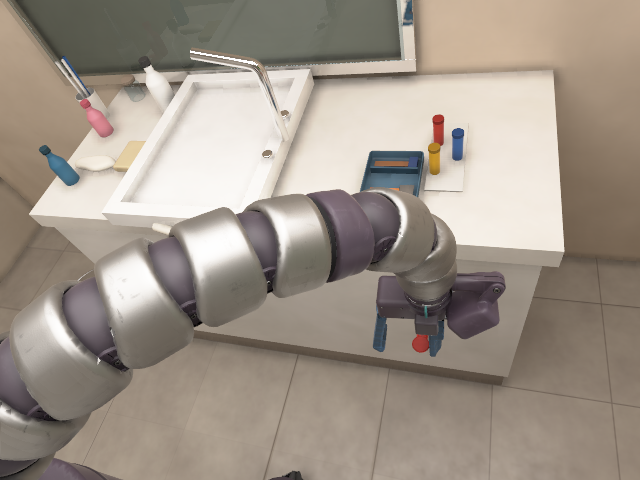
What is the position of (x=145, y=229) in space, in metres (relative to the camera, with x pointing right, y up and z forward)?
(-0.491, 0.030, 1.297)

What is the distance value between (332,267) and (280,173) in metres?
0.869

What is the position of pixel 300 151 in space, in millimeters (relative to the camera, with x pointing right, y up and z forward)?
(-55, 250, 1299)

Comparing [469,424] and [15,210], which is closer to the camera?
[469,424]

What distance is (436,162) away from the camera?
1.097 metres

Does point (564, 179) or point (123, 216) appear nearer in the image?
point (123, 216)

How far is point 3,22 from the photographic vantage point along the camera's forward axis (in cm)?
160.3

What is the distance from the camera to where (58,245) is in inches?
103.39

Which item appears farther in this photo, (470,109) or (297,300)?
(297,300)

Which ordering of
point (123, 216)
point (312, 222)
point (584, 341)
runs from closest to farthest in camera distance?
point (312, 222)
point (123, 216)
point (584, 341)

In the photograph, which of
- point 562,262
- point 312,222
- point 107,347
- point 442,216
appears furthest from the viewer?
point 562,262

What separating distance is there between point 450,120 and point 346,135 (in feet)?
0.932

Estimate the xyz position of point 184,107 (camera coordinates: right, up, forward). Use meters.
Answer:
(-0.438, 0.428, 1.488)

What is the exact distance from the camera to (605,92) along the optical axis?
129.1cm

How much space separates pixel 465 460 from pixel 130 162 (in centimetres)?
145.9

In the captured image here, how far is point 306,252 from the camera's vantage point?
1.304 ft

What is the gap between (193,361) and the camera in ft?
6.570

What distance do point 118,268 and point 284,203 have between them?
14.6cm

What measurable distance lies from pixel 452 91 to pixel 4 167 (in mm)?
2307

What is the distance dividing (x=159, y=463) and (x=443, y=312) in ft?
5.157

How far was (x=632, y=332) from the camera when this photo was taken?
1685 millimetres

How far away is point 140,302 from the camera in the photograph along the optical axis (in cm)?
34.8

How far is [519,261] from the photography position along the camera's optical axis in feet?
3.307
